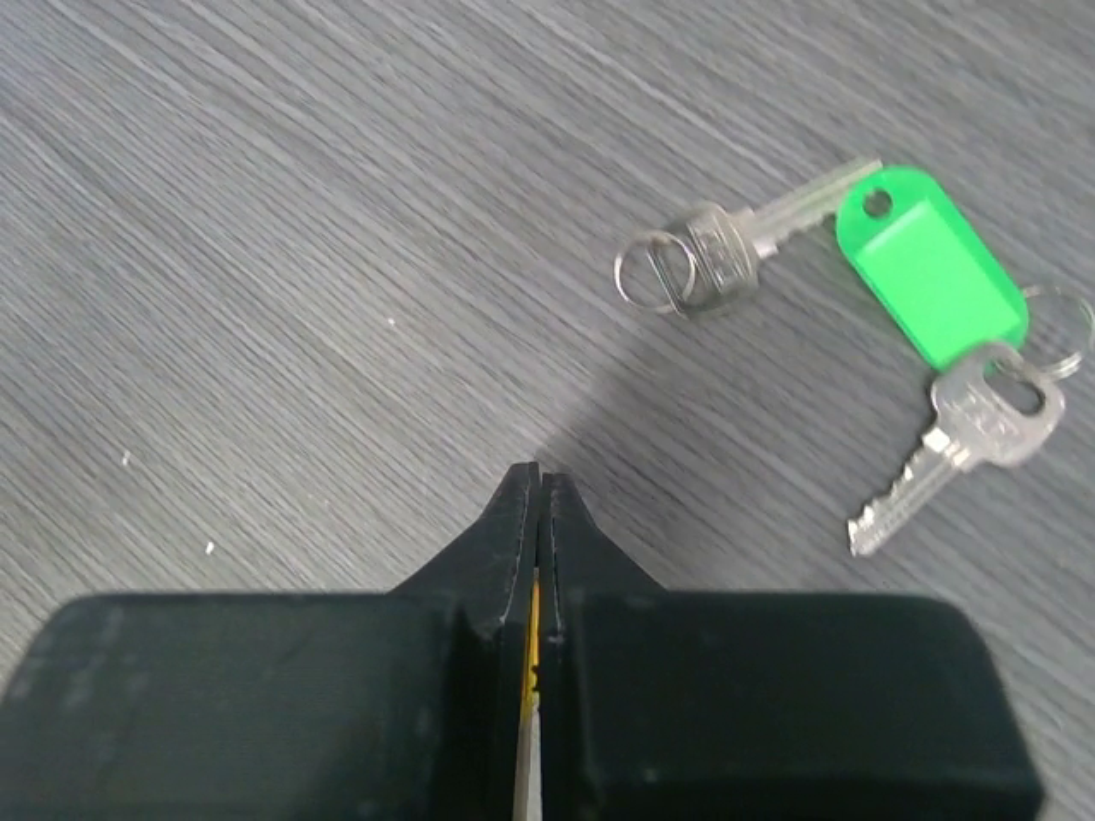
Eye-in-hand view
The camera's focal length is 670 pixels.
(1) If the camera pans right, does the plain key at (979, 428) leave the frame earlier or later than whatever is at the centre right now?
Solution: later
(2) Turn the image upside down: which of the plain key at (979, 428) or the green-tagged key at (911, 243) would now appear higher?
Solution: the plain key
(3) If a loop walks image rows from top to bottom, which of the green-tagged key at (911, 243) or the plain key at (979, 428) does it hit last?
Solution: the plain key
